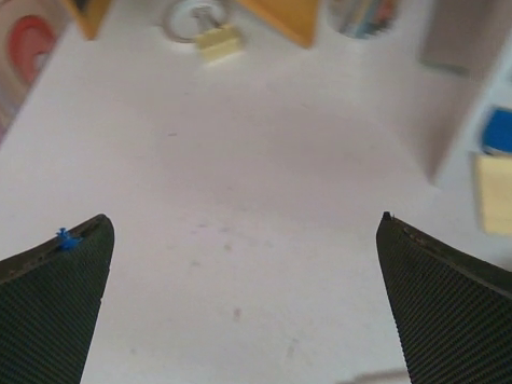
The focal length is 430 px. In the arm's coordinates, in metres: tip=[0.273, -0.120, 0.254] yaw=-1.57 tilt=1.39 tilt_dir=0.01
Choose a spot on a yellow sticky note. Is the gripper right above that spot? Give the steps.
Yellow sticky note: at (506, 179)
Where the gripper would land: (275, 336)
Offset right in the picture ≈ 0.224 m
Offset up in the picture ≈ 0.132 m
Picture right, in the arm's axes = (cos(yaw), sin(yaw)) = (cos(-1.57), sin(-1.57)) = (0.001, -1.000)
Picture up, in the arm's axes = (-sin(yaw), cos(yaw)) = (1.000, 0.001)
Move = offset right · picture right + offset up · picture up = 0.224 · (0.001, -1.000) + 0.132 · (1.000, 0.001) = (0.132, -0.224) m
New position = tip + move = (0.273, -0.120) + (0.132, -0.224) = (0.405, -0.344) m
Length of the move = √(0.132² + (-0.224)²) = 0.260 m
Lined up (within 0.02 m)? 0.260 ≥ 0.02, so no
